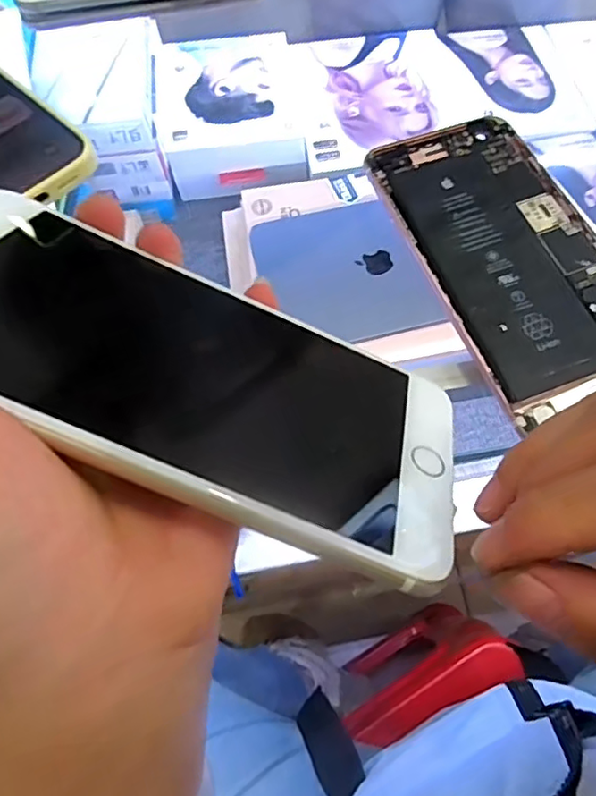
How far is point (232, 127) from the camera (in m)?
0.594
